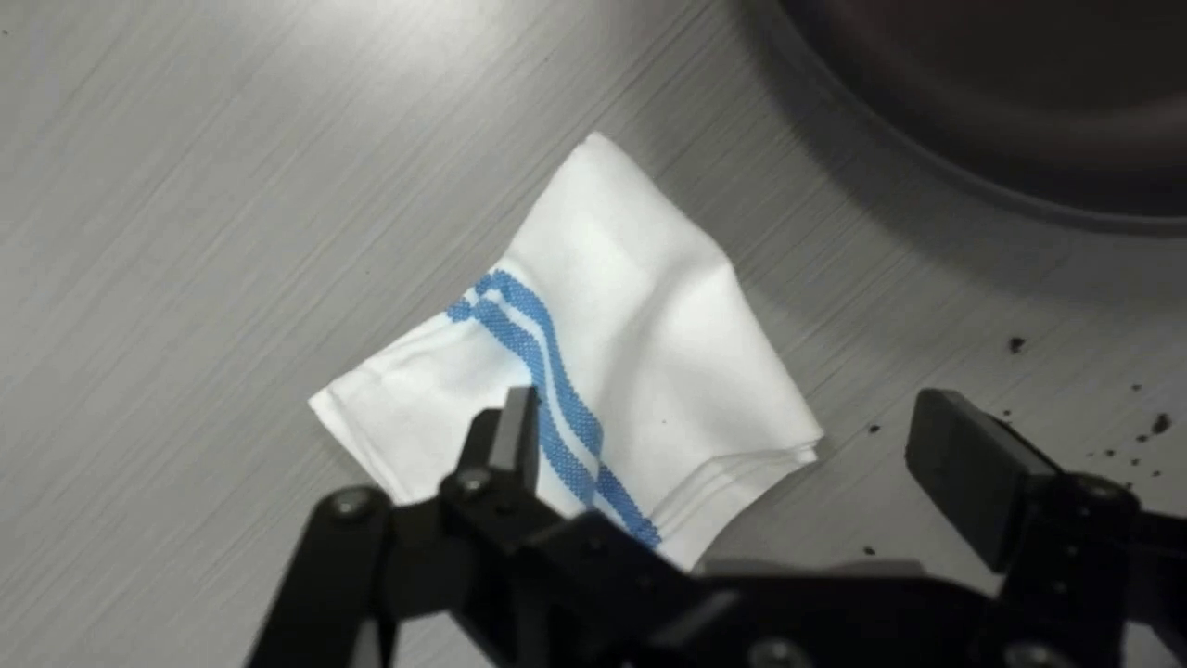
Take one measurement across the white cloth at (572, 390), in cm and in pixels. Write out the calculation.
Real size ≈ 13.8 cm
Opposite edges: (475, 287), (712, 539)
Size in pixels = √((712 − 475)² + (539 − 287)²) = 346 px
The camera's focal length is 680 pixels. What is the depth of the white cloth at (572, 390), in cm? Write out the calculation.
Depth = focal length × real size / size in pixels = 680 × 13.8 / 346 = 27.1 cm
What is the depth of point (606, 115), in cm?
25.9
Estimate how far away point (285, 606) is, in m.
0.086
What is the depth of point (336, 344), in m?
0.281
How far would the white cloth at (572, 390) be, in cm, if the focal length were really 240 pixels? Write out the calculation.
Depth = focal length × real size / size in pixels = 240 × 13.8 / 346 = 9.6 cm
